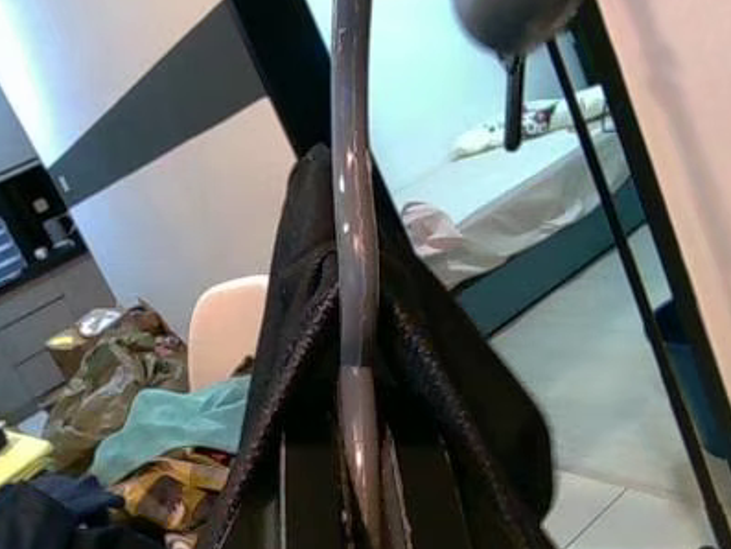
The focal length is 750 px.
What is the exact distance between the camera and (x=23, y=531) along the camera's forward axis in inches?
24.68

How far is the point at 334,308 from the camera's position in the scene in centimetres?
9.1

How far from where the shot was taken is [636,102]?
3.152 ft

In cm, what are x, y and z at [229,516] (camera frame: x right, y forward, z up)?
(-1.4, 7.2, -2.4)

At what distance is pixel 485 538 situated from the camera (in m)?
0.07

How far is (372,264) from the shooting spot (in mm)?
92

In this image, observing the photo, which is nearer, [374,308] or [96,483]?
[374,308]

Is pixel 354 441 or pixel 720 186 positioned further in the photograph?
pixel 720 186

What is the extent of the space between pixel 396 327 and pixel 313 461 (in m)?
0.02

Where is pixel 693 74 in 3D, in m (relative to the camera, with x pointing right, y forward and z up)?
(0.371, 0.902, 0.228)

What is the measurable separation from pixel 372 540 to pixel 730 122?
94.0 cm

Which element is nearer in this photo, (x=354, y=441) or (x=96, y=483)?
(x=354, y=441)

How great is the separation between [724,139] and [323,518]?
0.95 metres

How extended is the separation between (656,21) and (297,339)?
0.93 meters

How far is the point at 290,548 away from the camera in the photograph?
0.07 meters

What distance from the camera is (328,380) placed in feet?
0.28

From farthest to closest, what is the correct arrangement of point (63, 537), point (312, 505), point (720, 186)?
point (720, 186) → point (63, 537) → point (312, 505)

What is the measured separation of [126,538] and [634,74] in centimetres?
78.8

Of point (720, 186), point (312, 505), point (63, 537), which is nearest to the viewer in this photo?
point (312, 505)

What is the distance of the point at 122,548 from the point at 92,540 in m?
0.04

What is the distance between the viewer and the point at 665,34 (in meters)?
0.90

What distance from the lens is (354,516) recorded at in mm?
75

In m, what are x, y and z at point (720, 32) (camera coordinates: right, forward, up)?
(0.380, 0.855, 0.260)
